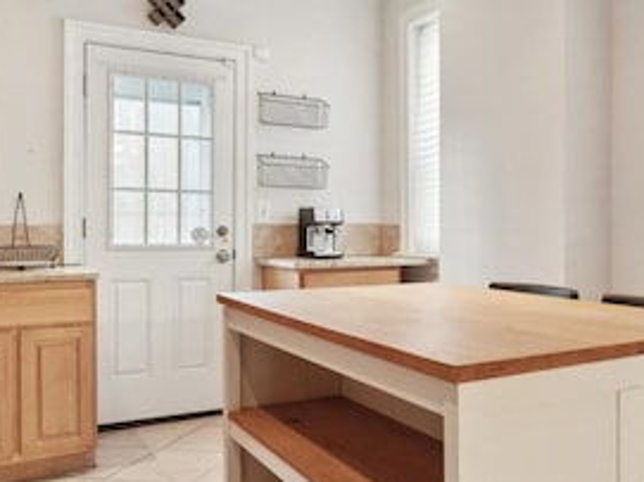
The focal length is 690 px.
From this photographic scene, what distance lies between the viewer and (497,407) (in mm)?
1083

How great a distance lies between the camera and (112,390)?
4206 mm

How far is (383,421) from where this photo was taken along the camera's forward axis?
2045mm

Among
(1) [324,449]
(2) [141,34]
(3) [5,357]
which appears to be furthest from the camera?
(2) [141,34]

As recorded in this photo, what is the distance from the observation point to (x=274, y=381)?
229 centimetres

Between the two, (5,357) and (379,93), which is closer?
(5,357)

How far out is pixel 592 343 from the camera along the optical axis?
1.17 meters

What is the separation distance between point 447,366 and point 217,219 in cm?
345

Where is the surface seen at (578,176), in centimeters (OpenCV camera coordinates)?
(109, -27, 275)

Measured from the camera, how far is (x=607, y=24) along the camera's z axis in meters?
2.78

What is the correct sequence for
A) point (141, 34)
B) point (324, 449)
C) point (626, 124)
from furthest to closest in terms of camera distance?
point (141, 34)
point (626, 124)
point (324, 449)

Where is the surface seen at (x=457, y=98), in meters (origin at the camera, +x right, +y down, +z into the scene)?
(0.71, -0.74, 3.47)

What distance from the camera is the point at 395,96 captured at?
466cm

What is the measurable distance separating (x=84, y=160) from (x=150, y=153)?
0.34 m

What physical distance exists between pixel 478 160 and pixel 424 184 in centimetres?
118

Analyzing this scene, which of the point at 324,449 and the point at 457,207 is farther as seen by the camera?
the point at 457,207

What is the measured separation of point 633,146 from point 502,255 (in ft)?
2.61

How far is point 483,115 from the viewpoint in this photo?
326 centimetres

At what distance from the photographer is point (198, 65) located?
434 cm

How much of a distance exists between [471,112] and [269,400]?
180cm

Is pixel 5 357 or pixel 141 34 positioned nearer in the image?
pixel 5 357

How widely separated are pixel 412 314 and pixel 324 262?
2.38 metres

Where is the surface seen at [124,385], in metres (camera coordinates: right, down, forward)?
(-1.04, 0.80, 4.22)
